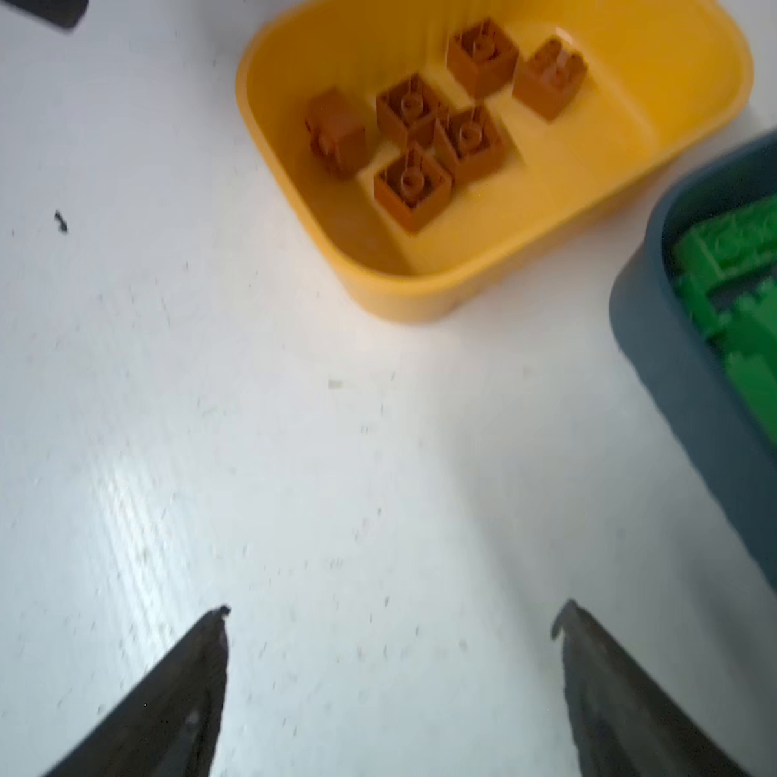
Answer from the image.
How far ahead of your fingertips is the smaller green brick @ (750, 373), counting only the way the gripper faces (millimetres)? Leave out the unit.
125
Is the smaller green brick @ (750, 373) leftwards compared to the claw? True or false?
false
